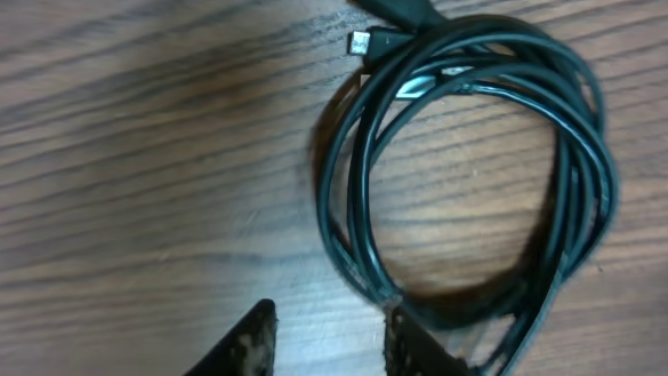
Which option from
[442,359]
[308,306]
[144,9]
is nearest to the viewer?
[442,359]

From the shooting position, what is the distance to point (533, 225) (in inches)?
6.82

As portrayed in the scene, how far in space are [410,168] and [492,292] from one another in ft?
0.263

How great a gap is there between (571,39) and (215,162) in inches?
5.86

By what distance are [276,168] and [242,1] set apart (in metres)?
0.060

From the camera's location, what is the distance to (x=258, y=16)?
0.128 metres

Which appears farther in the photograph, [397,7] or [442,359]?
[397,7]

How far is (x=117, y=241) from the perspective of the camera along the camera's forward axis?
0.485 feet

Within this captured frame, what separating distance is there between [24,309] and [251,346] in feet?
0.461

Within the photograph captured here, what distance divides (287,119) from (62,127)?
0.080 m

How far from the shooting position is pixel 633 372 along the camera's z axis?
217mm

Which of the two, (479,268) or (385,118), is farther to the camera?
(479,268)

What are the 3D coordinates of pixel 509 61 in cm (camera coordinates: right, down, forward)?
(6.4, -4.6, 13.4)

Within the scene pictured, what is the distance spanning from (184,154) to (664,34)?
0.653 ft

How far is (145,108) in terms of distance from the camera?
133 mm

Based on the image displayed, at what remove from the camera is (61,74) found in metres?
0.126

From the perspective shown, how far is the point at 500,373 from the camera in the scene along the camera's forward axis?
174 mm

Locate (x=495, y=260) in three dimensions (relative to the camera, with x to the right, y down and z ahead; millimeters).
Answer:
(77, 34, 177)

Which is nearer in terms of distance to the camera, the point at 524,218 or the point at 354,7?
the point at 354,7

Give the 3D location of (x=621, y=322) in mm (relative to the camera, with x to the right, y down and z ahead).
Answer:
(160, 75, 203)

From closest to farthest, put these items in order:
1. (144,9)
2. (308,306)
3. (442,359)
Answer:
1. (442,359)
2. (144,9)
3. (308,306)

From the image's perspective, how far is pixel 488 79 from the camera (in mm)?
142

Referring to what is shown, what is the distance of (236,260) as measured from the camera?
0.158 m
